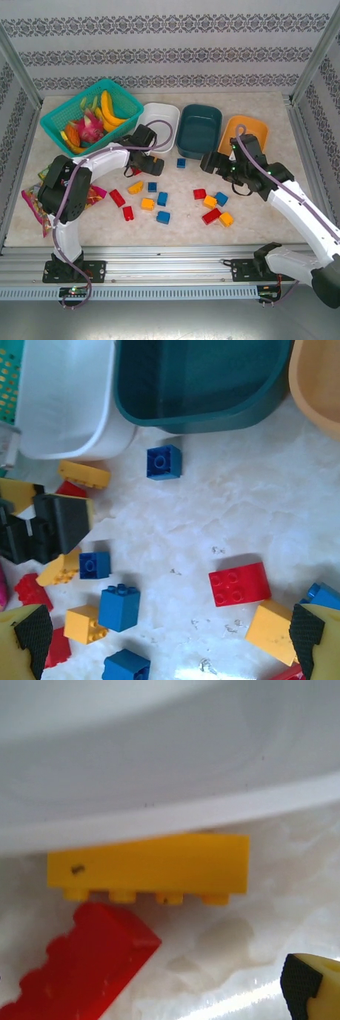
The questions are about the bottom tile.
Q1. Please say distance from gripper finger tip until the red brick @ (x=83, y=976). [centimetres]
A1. 2.1

